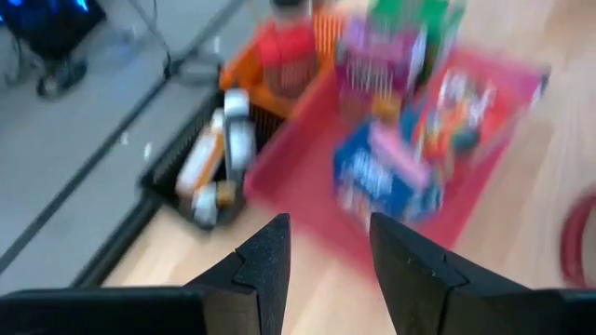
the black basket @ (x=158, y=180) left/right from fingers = Left by 16.9 cm
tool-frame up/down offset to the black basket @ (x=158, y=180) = Down by 6.9 cm
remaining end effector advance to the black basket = 21.4 cm
